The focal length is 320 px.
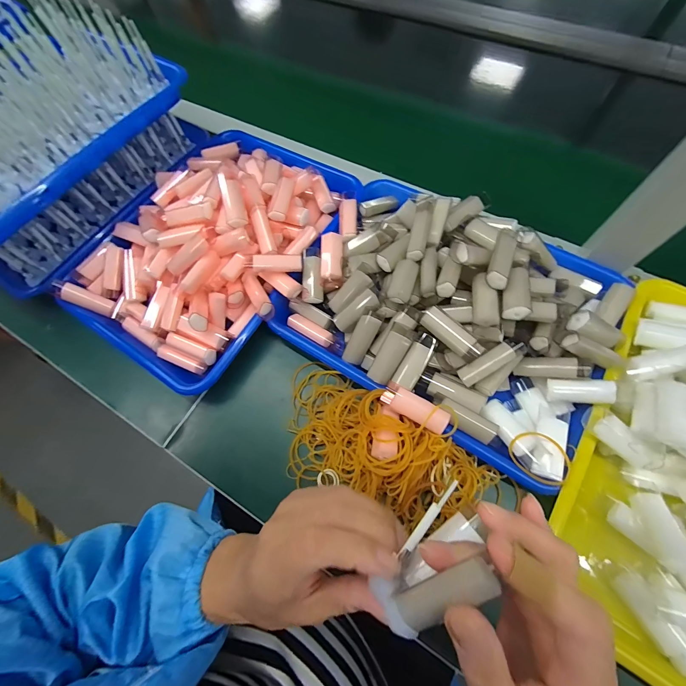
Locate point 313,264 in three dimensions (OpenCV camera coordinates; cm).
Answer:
(-3.2, -8.6, 34.5)

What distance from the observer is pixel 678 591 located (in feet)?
0.77

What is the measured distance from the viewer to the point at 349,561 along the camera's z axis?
0.16 metres

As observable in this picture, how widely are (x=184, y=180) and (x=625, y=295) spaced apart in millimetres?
502

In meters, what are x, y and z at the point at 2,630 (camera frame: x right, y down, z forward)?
(-0.207, 0.175, 0.193)

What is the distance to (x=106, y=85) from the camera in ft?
1.30

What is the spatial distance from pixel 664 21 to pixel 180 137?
3.582ft

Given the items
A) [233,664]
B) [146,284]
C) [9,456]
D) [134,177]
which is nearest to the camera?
[233,664]

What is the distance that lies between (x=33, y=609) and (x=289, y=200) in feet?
1.34

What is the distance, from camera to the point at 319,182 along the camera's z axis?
0.39 meters

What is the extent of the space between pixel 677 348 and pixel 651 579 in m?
0.19

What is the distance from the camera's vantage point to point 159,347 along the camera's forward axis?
13.34 inches

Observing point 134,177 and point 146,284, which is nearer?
point 146,284

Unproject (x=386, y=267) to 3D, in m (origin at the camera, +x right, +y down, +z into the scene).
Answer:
(0.046, -0.078, 0.330)

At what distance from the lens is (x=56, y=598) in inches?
9.22

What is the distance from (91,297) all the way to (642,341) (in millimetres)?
578

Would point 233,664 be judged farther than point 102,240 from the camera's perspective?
No

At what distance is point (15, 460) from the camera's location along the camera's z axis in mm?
1354

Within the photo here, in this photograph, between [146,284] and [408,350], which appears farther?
[146,284]

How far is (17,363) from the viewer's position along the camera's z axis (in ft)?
4.00

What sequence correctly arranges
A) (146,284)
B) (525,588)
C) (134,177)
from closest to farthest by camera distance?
(525,588) < (146,284) < (134,177)

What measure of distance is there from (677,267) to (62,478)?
3219 mm

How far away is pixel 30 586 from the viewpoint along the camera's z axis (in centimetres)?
23.4
